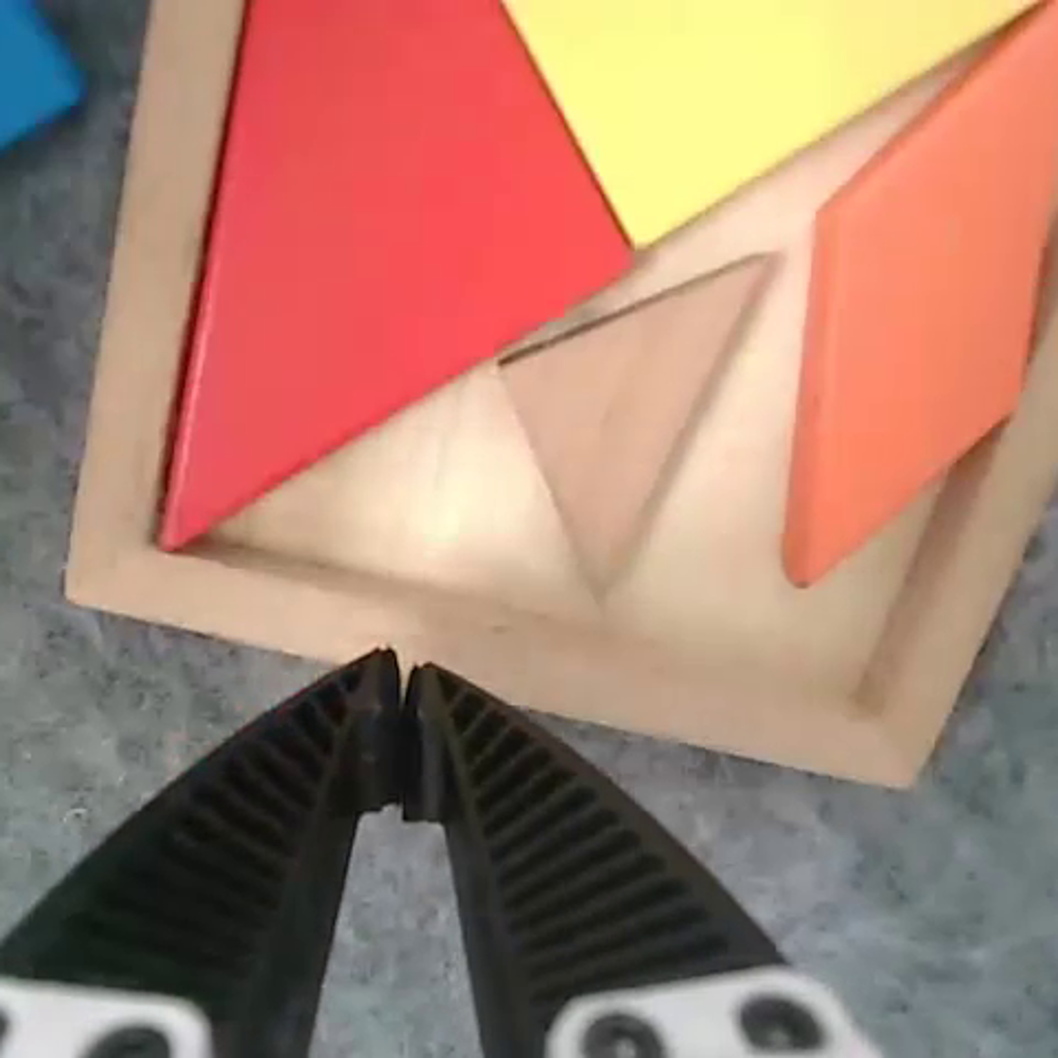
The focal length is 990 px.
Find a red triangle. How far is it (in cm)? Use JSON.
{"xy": [391, 243], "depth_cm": 12.3}
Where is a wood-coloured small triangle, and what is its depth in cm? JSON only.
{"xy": [622, 422], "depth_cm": 13.5}
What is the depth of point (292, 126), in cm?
11.9
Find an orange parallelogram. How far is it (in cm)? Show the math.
Pixel: (924, 289)
Edges: (812, 276), (1037, 306)
Span in the image = sqrt((1037 - 812)^2 + (306 - 276)^2) = 227 px
True span ≈ 2.9 cm
Depth = focal length * true span / span in the image = 990 * 2.9 / 227 = 12.6 cm
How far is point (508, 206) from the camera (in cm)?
12.2
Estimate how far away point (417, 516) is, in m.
0.139
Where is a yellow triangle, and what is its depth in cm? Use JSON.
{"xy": [746, 89], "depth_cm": 11.9}
